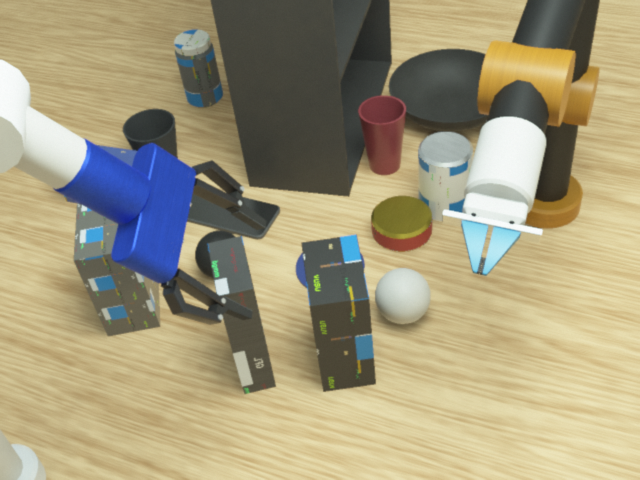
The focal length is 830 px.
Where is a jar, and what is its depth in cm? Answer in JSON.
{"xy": [198, 68], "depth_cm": 136.7}
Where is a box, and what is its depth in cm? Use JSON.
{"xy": [340, 312], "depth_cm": 90.0}
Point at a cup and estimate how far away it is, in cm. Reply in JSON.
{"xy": [383, 134], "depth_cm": 119.8}
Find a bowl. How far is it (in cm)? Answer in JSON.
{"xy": [441, 89], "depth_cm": 139.4}
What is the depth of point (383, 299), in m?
1.028
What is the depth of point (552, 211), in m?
1.132
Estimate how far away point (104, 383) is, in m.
1.044
